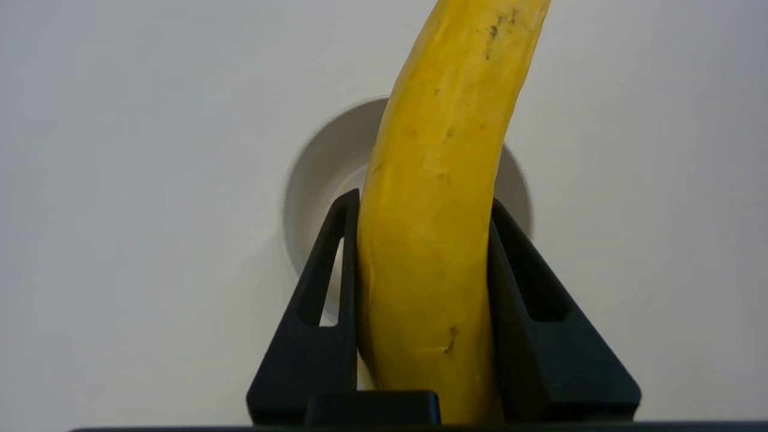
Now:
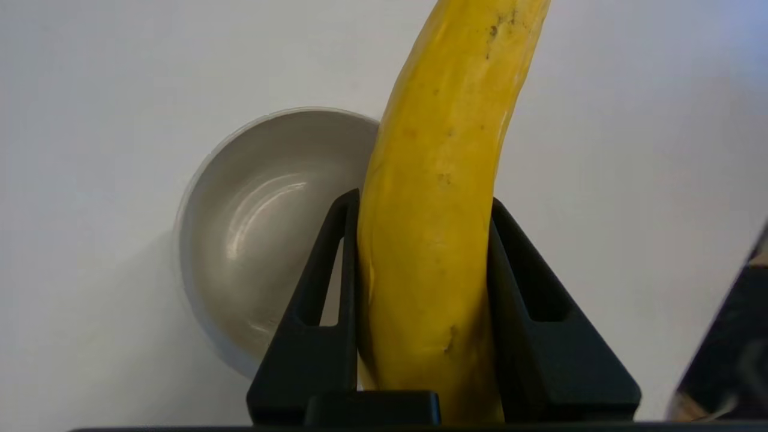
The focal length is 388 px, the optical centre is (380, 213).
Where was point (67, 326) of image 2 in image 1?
[222, 307]
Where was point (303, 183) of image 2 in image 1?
hidden
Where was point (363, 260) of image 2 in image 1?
on the gripper
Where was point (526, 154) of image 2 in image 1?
[624, 100]
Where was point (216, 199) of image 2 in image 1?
[314, 191]
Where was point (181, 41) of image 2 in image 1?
[273, 68]
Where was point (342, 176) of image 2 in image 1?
hidden
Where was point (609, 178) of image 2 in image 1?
[747, 107]
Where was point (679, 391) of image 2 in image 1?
out of view
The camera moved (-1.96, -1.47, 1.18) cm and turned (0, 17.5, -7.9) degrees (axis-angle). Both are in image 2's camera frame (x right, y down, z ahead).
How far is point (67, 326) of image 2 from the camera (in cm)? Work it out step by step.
Match in image 1: (222, 307)
Lens distortion: small
With the camera's turn undone = (222, 307) rotated by (0, -17.5, 7.9) degrees = (43, 290)
Disparity in y = 290 - 326 = -36 px
Pixels from centre = 290 - 213 = 77 px
Depth = (focal length × move down - pixels from centre × move ahead) / disparity = (388 × (-1.47) - 77 × 1.18) / (-36) = (-570.36 - 90.86) / (-36) = -661.22 / (-36) = 18.4 cm
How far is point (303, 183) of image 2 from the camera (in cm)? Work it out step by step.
Match in image 1: hidden, so can't triangulate
Estimated depth ≈ 21.3 cm
